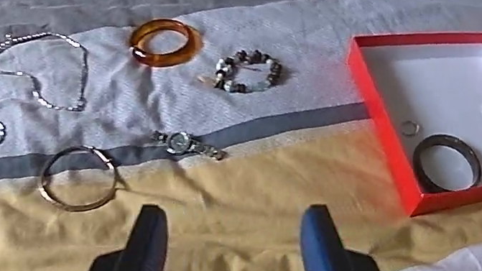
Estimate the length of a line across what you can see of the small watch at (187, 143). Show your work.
Physical span ≈ 5.6 cm
Edge pixels: (154, 140), (214, 147)
Apparent span = √((214 - 154)² + (147 - 140)²) = 60 px
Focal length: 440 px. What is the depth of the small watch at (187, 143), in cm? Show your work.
Distance from the camera = focal length · physical span / apparent span = 440 · 5.6 / 60 = 41.1 cm
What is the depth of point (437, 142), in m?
0.415
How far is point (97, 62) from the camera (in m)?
0.470
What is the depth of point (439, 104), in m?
0.454
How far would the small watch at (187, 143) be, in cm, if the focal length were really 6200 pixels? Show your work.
Distance from the camera = focal length · physical span / apparent span = 6200 · 5.6 / 60 = 578.7 cm
